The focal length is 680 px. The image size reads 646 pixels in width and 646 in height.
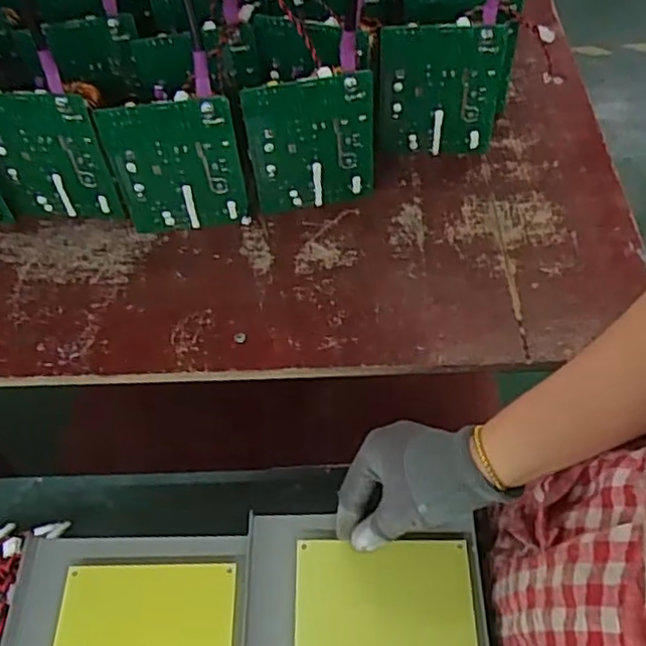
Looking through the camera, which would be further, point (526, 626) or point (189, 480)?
point (189, 480)

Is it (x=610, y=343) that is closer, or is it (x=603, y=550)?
(x=603, y=550)

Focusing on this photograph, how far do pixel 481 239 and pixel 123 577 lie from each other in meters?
0.452

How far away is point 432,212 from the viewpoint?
0.710 m

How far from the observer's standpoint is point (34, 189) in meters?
0.686

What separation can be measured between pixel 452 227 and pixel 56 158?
39.7 cm

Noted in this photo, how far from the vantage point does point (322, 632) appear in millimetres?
467

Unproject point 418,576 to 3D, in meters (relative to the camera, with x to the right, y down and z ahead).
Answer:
(0.069, 0.182, 0.488)

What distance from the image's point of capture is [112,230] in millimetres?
702

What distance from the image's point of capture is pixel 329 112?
2.060ft

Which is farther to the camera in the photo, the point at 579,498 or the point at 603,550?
the point at 579,498

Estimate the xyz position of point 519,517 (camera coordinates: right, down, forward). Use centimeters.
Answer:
(13.3, 13.2, 45.8)

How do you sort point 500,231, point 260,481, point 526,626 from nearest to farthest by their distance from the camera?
point 526,626
point 260,481
point 500,231

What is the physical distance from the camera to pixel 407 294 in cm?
65.3

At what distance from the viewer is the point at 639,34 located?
86.82 inches

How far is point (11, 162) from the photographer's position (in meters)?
0.658

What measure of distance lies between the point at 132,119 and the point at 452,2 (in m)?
0.348

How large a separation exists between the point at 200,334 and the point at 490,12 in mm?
404

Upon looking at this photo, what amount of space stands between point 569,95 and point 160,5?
1.581 ft

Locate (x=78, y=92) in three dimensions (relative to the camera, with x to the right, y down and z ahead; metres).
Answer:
(-0.230, -0.217, 0.637)

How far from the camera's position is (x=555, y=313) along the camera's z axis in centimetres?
63.2

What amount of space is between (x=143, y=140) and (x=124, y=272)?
0.135 meters

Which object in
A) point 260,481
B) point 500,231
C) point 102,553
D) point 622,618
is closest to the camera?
point 622,618
